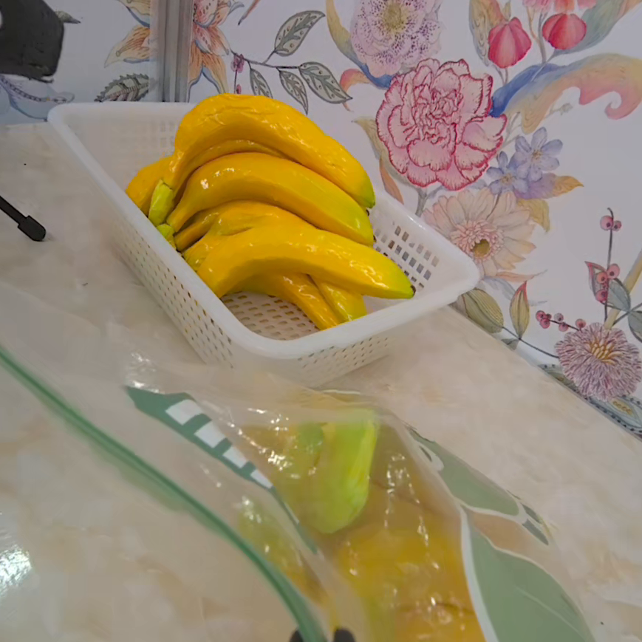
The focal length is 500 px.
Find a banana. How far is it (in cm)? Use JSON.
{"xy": [252, 175], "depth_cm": 45.7}
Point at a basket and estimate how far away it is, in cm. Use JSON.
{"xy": [291, 348], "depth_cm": 31.8}
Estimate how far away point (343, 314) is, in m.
0.428
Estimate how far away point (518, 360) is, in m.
0.568
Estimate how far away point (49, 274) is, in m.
0.456
